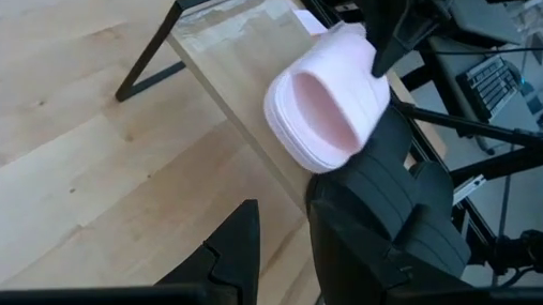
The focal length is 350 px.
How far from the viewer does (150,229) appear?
38.8 cm

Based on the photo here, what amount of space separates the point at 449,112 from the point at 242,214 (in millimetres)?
1053

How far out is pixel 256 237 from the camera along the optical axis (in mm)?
84

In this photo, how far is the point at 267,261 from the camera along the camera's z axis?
0.473m

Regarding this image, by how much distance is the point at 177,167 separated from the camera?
0.437 metres

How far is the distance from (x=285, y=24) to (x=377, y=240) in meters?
0.398

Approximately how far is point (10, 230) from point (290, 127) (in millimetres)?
275

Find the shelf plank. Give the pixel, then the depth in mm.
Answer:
[219,52], 344 mm

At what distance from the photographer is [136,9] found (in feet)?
1.578

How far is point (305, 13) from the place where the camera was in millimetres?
712

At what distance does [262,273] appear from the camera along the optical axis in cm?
46.1

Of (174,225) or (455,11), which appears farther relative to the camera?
(455,11)

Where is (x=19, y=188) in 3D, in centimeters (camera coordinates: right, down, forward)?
(-24.5, 3.6, 32.1)

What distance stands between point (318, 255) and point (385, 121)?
0.372 meters

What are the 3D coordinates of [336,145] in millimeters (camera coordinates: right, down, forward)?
(59, -7, 319)

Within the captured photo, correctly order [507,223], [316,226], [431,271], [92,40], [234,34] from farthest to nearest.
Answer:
[507,223] > [92,40] > [234,34] > [316,226] > [431,271]

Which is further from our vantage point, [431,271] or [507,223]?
[507,223]

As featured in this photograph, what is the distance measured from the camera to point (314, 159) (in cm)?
30.2
